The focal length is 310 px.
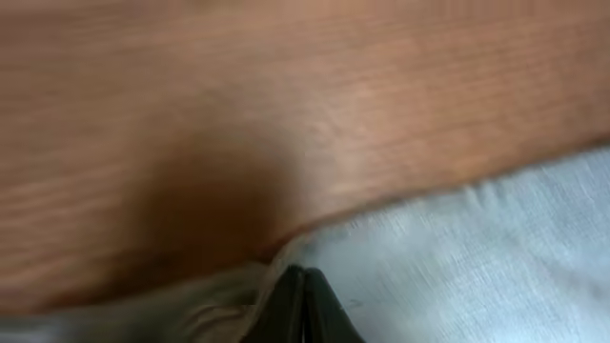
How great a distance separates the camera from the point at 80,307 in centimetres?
10.4

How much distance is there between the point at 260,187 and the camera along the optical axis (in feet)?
0.37

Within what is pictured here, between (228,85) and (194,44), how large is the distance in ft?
0.06

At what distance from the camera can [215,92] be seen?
112 mm

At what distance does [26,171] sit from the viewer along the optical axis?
0.341 ft

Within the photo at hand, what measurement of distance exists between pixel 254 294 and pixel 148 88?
0.08 meters

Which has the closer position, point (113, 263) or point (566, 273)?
point (113, 263)

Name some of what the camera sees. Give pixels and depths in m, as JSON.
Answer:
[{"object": "pale cloth", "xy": [477, 248], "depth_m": 0.122}]

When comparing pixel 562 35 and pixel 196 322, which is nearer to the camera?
pixel 196 322

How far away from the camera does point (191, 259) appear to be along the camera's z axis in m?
0.11

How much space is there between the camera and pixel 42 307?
103 millimetres

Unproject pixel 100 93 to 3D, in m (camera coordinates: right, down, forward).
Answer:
(-0.072, -0.028, 0.108)

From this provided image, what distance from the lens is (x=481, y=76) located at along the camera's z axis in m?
0.12

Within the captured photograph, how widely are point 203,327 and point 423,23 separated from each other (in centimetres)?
14.2

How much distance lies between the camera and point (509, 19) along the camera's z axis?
5.01 inches

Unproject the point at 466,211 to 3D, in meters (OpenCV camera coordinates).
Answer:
(0.063, 0.016, 0.122)

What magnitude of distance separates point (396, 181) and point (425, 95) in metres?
0.04
